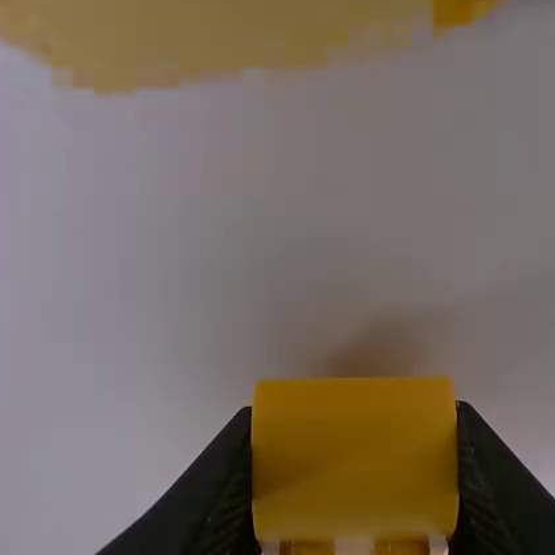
(1) In this image, how far are the gripper's fingertips from the small yellow plastic block at (355, 465)?
A: 17 millimeters B: 28 millimeters
Solution: A: 17 millimeters
